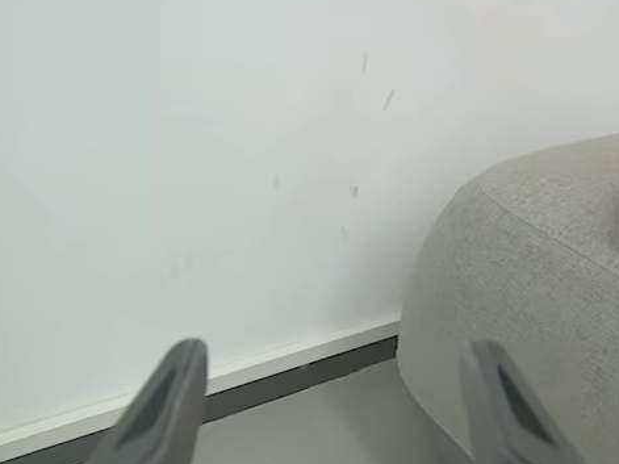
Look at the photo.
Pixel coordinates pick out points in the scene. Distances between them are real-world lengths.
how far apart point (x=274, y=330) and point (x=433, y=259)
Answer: 22cm
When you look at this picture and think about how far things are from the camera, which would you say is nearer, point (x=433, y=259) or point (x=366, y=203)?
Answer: Point (x=433, y=259)
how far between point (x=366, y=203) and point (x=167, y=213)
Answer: 22cm
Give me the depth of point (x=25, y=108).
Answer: 50cm
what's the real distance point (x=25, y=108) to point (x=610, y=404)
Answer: 47cm
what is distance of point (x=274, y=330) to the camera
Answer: 71cm
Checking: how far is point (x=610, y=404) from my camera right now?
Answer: 42cm
